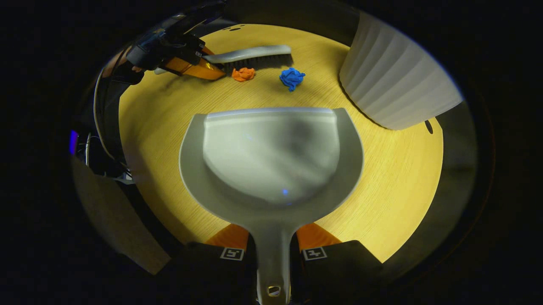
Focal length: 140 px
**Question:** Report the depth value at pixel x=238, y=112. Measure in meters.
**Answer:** 0.176 m

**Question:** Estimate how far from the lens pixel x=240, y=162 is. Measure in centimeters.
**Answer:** 17.4 cm

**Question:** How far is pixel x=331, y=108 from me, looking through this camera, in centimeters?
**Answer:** 20.0 cm

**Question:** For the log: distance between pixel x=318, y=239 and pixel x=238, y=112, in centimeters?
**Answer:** 19.1 cm

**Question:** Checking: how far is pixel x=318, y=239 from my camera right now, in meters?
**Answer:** 0.084 m

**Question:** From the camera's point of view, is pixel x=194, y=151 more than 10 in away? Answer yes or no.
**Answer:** no

